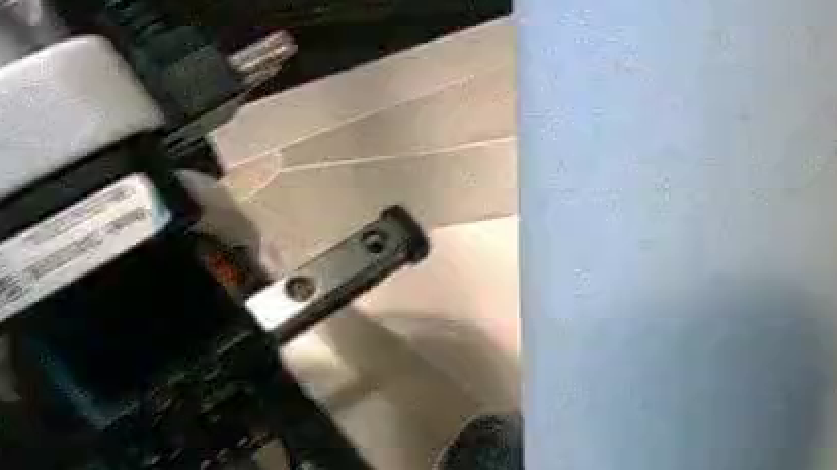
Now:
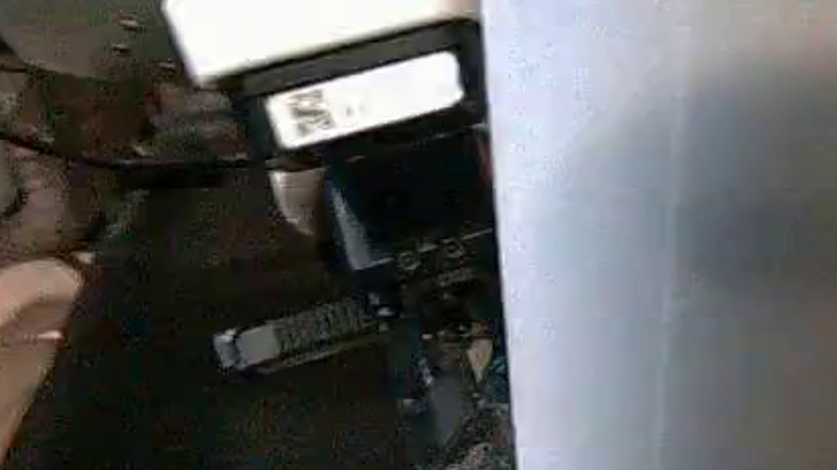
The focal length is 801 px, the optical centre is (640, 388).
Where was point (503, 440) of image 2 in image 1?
on the gripper
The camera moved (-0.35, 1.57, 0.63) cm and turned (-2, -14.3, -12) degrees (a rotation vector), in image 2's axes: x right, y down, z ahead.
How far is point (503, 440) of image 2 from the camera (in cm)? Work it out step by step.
Match in image 1: it moves with the camera, so can't triangulate
Depth by eye ~ 8.0 cm
